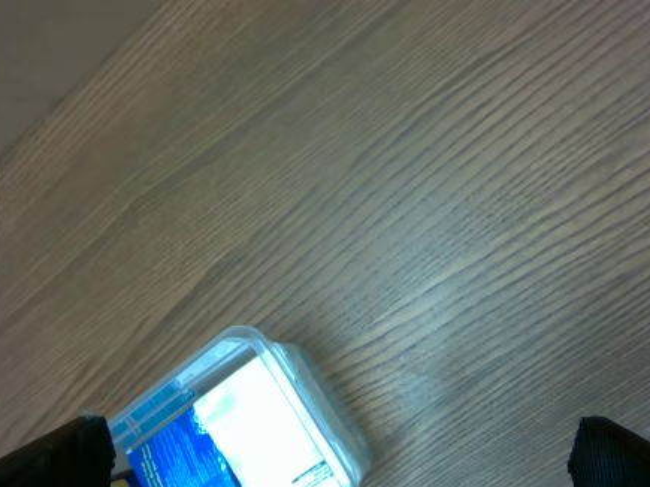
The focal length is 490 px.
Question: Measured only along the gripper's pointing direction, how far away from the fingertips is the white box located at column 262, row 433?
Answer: 187mm

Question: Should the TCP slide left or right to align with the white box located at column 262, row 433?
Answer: left

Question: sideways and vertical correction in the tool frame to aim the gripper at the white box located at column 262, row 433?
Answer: 52mm left, then 175mm down

